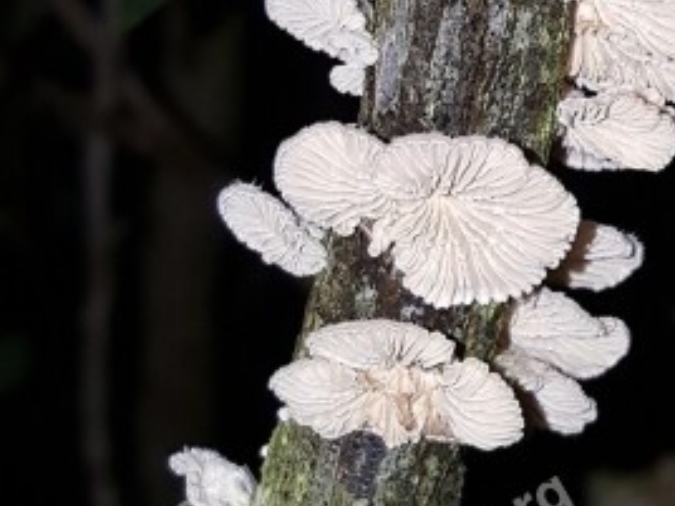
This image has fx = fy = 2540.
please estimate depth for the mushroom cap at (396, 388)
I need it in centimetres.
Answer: Its depth is about 24.5 cm.
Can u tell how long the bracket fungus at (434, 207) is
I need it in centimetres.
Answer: around 2.8 cm
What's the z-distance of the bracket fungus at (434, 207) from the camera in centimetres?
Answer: The bracket fungus at (434, 207) sits about 23.9 cm away.
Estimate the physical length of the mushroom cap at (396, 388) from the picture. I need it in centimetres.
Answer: 2.4 cm.
